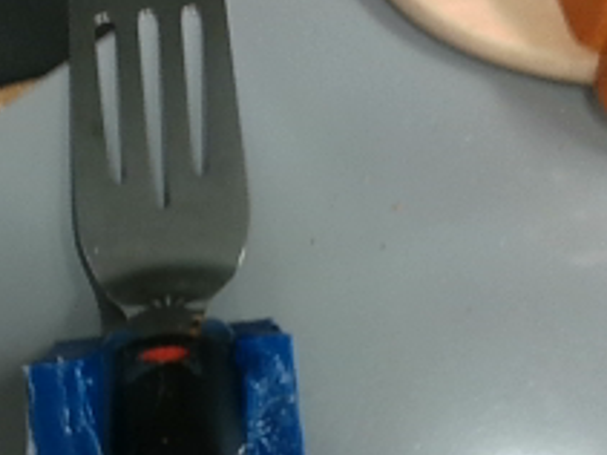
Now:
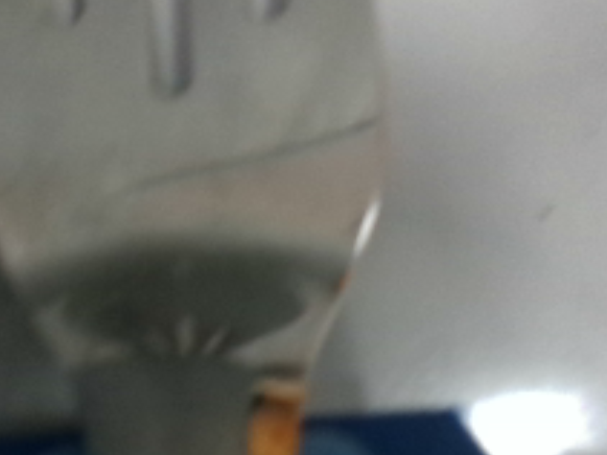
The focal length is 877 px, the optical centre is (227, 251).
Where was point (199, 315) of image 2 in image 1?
[173, 294]
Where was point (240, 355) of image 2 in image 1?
[188, 306]
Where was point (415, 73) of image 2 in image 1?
[263, 195]
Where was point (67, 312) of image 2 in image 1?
[122, 297]
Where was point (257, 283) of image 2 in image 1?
[196, 281]
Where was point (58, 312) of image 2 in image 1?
[118, 298]
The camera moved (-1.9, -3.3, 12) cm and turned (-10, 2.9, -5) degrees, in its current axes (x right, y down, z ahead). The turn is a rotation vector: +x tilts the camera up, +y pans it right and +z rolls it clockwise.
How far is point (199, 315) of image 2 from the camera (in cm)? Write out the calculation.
Match in image 1: (173, 294)
Lens distortion: small
With the camera's turn undone = (173, 294) rotated by (10, -2.9, 5) degrees = (131, 133)
Shift in y = 133 - 315 = -182 px
Pixels from centre = 133 - 251 = -118 px
Depth = (focal length * move down - pixels from centre * move ahead) / shift = (877 * (-3.3) - (-118) * 12) / (-182) = (-2894.1 - (-1416)) / (-182) = -1478.1 / (-182) = 8.1 cm
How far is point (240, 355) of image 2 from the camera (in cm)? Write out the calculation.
Match in image 1: (188, 306)
Lens distortion: small
With the camera's turn undone = (188, 306) rotated by (10, -2.9, 5) degrees = (145, 147)
Shift in y = 147 - 355 = -208 px
Pixels from centre = 147 - 251 = -104 px
Depth = (focal length * move down - pixels from centre * move ahead) / shift = (877 * (-3.3) - (-104) * 12) / (-208) = (-2894.1 - (-1248)) / (-208) = -1646.1 / (-208) = 7.9 cm
